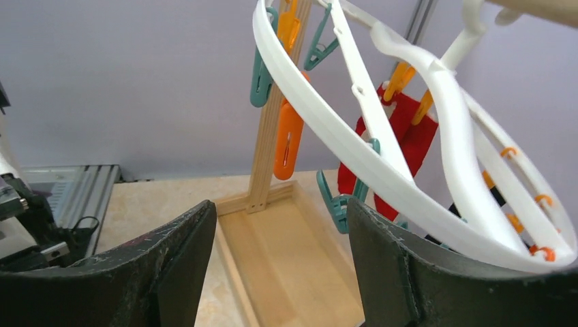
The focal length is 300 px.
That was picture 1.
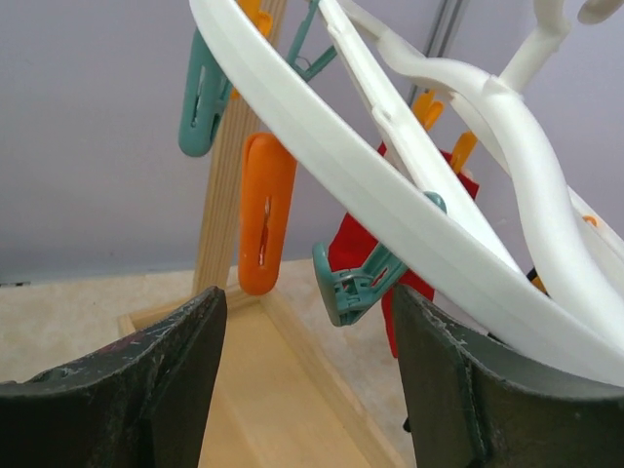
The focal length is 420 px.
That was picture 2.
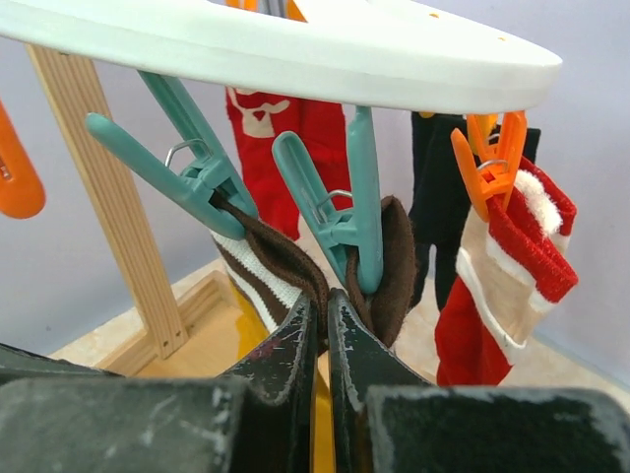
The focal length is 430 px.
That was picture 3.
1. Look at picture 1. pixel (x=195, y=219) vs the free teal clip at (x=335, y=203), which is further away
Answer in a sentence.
The free teal clip at (x=335, y=203) is more distant.
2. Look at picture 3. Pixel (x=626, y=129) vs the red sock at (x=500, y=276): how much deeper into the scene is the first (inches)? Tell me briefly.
7.5 inches farther.
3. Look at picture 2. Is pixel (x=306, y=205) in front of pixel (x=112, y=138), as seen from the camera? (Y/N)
N
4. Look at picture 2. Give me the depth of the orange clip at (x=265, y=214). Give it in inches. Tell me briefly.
Roughly 6.1 inches.
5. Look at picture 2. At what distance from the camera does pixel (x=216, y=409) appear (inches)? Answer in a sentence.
I'd say 21.8 inches.
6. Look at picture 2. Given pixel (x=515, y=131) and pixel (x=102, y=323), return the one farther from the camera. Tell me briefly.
Looks like pixel (x=102, y=323).
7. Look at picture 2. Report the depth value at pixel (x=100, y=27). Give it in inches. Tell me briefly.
Roughly 20.9 inches from the viewpoint.
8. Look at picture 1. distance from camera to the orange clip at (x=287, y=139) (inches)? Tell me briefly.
Somewhere near 8.1 inches.
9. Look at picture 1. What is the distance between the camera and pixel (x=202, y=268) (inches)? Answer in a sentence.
It's about 4.9 inches away.
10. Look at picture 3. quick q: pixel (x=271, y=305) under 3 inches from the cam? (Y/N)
N
